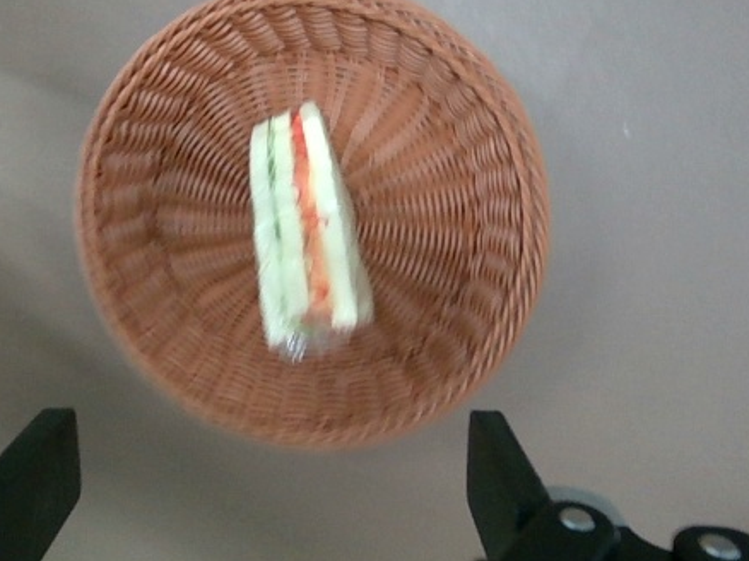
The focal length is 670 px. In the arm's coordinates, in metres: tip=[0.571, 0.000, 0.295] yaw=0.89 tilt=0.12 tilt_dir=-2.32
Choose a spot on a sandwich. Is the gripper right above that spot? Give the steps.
Sandwich: pixel (310, 235)
Going straight down, the gripper lands at: (346, 245)
Gap right in the image ≈ -0.020 m
Gap up in the image ≈ 0.006 m
Image right, in the arm's axes = (cos(yaw), sin(yaw)) = (cos(0.89), sin(0.89)) = (0.629, 0.777)
Image up, in the arm's axes = (-sin(yaw), cos(yaw)) = (-0.777, 0.629)
Move = gap right * image right + gap up * image up = -0.020 * (0.629, 0.777) + 0.006 * (-0.777, 0.629) = (-0.017, -0.012) m
Target = tip + move = (0.571, 0.000) + (-0.017, -0.012) = (0.554, -0.012) m
Length of the move = sqrt((-0.017)^2 + (-0.012)^2) = 0.021 m
Lined up (within 0.02 m)? 0.021 >= 0.02, so no
